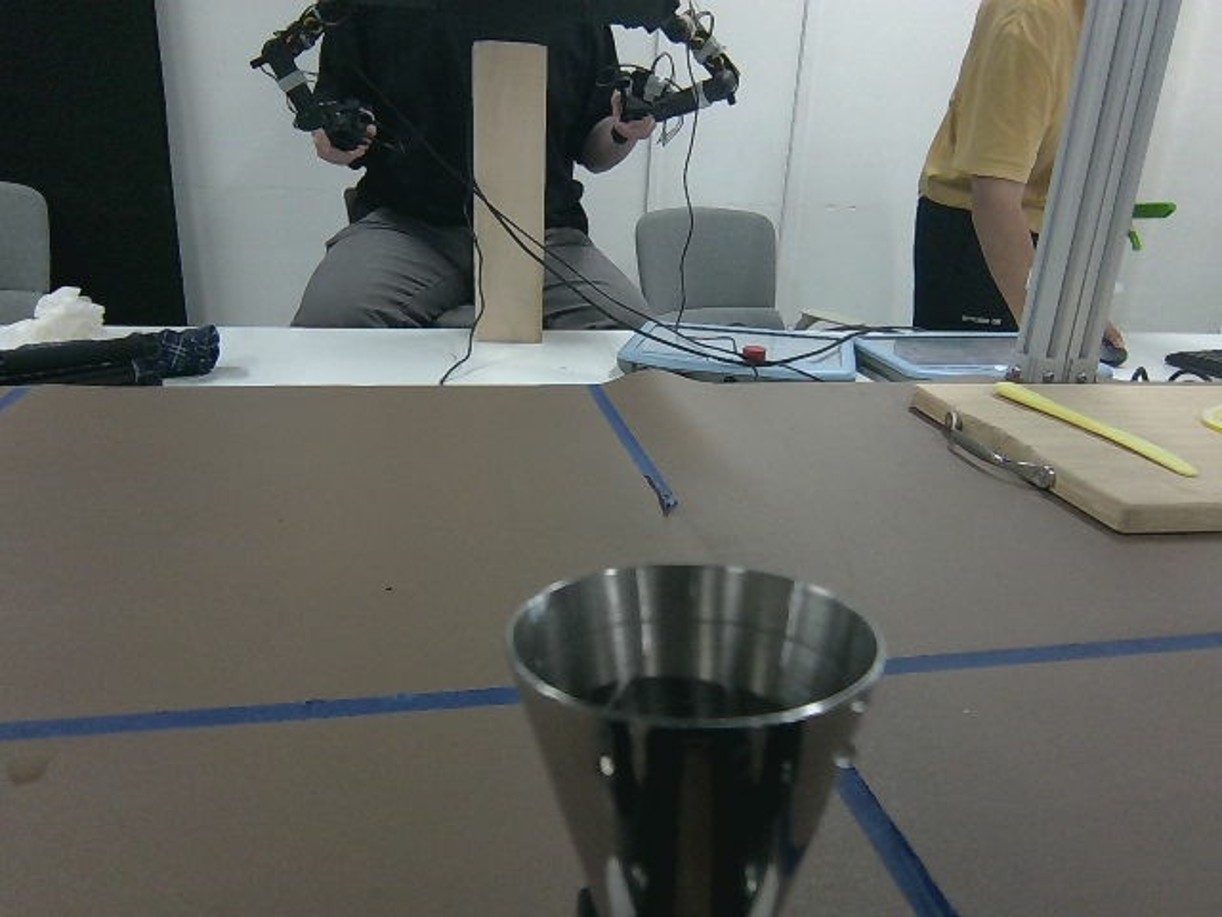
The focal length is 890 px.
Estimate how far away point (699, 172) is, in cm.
256.8
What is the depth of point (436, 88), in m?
1.49
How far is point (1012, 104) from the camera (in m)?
1.46
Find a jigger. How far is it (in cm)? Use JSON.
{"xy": [694, 696], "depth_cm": 14.2}
